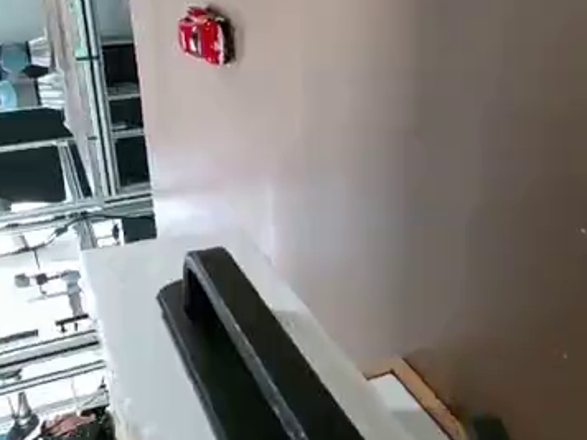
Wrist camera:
Depth-wise, which is further back, the spot at pixel x=544, y=388 or the spot at pixel x=208, y=378?
A. the spot at pixel x=544, y=388
B. the spot at pixel x=208, y=378
A.
At what distance from the camera does the spot at pixel x=200, y=208 appear?
A. 40.2cm
B. 61.3cm
C. 93.6cm
D. 142.8cm
C.
Tell me the distance from the camera to the spot at pixel x=241, y=394.
A. 50.6cm
B. 31.6cm
C. 12.3cm
D. 19.7cm
D.
Depth to the spot at pixel x=422, y=5, please.
A. 33.0cm
B. 70.8cm
A.
As seen in the photo, which lies farther from the camera: the spot at pixel x=432, y=257 or the spot at pixel x=88, y=427?
A. the spot at pixel x=88, y=427
B. the spot at pixel x=432, y=257
B.
